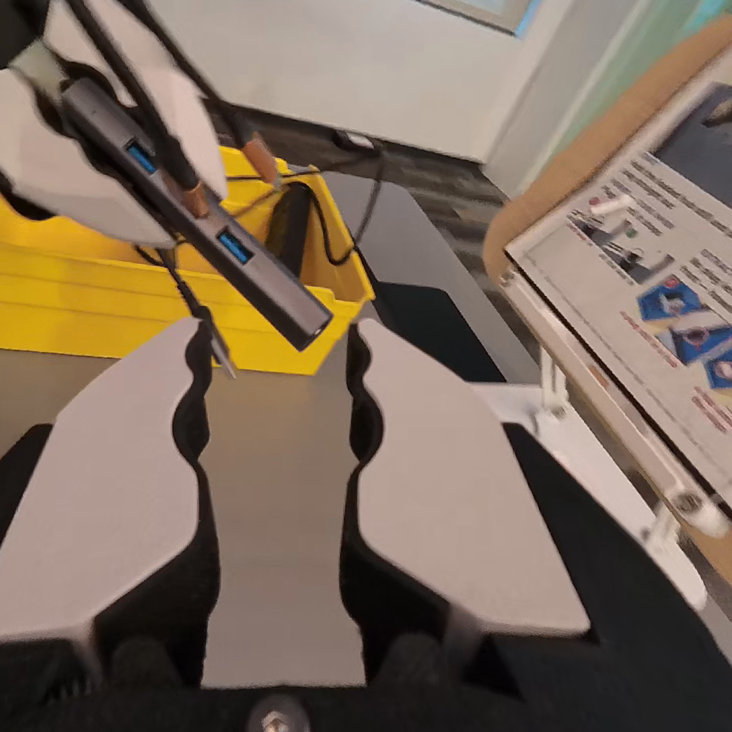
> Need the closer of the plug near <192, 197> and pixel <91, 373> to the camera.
The plug near <192, 197>.
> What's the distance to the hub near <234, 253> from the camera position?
15.8 centimeters.
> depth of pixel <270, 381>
45.1 centimeters.
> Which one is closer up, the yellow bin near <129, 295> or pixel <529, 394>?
The yellow bin near <129, 295>.
